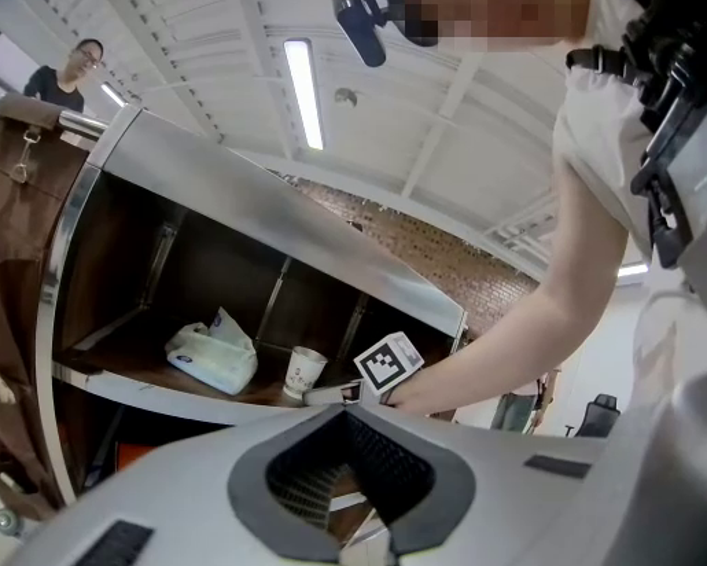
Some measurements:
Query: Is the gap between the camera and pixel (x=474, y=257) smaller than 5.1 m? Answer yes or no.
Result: yes
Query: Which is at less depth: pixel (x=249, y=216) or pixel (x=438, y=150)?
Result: pixel (x=249, y=216)
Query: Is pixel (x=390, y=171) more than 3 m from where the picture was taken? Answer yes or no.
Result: no
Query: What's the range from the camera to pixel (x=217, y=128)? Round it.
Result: 2.2 m
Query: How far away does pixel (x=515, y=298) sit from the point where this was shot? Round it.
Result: 2.4 m
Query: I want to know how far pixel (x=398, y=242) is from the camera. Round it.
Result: 2.4 m
